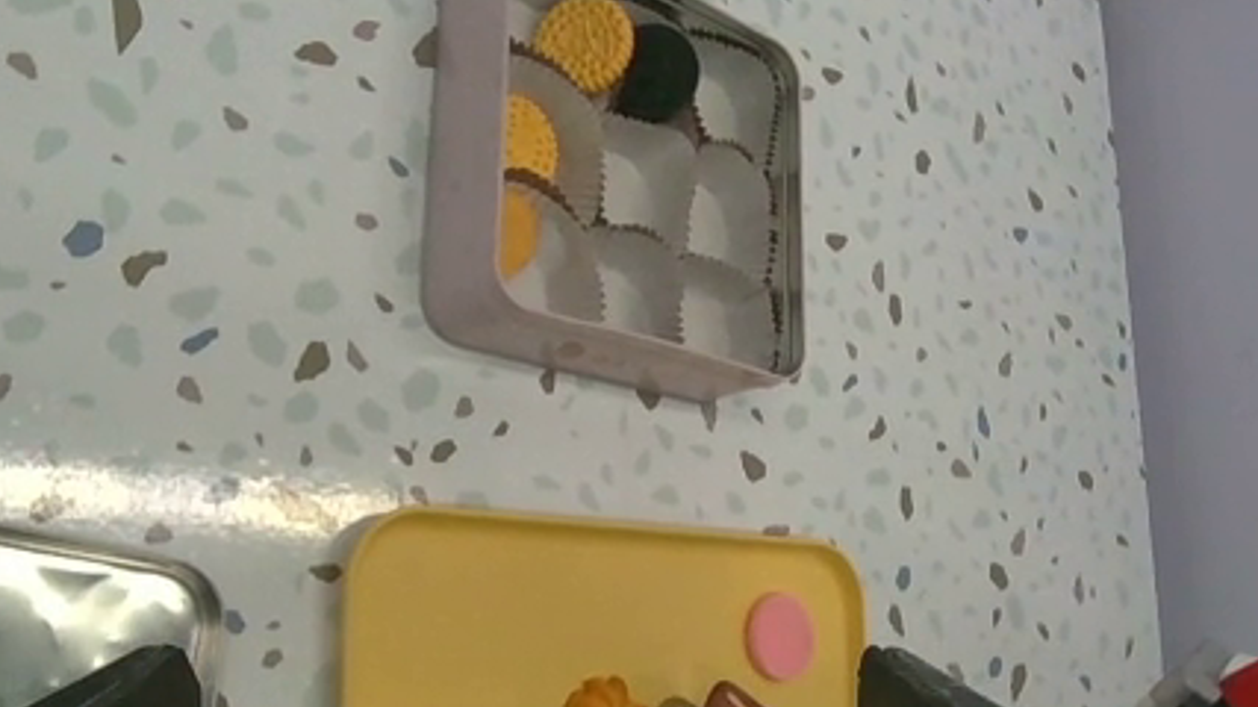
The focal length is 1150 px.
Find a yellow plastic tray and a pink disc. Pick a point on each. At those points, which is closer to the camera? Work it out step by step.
Yellow plastic tray: at (478, 614), depth ≈ 48.9 cm
Pink disc: at (779, 637), depth ≈ 58.8 cm
Comparison: 48.9 < 58.8
Closer to the camera: yellow plastic tray
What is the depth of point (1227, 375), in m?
0.860
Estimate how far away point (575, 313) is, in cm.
51.1
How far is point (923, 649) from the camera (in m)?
0.672
